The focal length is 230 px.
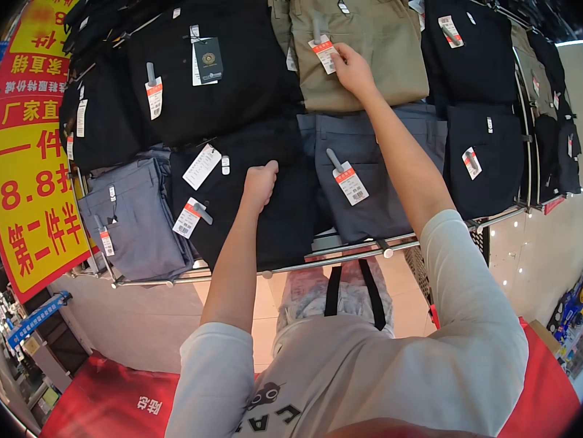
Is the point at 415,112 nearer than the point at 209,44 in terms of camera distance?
No

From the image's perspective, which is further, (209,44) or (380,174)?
(380,174)

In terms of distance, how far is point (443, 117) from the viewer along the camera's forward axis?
411 millimetres

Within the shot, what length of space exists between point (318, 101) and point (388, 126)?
0.180 m

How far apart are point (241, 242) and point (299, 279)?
44.3 cm

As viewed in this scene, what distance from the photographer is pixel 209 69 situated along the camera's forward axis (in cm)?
34.9

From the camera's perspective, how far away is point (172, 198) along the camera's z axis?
48.3 cm

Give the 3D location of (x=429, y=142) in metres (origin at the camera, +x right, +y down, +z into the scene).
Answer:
(0.333, -0.183, 0.442)

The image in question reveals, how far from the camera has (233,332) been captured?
23.9 centimetres

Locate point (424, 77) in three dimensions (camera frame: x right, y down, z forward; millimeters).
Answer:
(310, -330, 377)

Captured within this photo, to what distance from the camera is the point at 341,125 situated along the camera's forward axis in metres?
0.456

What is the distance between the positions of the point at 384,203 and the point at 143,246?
63.5 centimetres

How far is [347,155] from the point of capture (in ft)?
1.528

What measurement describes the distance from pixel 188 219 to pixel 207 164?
0.136m

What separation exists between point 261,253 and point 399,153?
13.87 inches

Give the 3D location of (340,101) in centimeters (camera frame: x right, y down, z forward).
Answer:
(10.5, -25.3, 42.8)

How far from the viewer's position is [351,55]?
1.127 feet

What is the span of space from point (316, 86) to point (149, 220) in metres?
0.518

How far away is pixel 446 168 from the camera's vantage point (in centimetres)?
46.4

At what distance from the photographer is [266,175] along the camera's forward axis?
0.446m
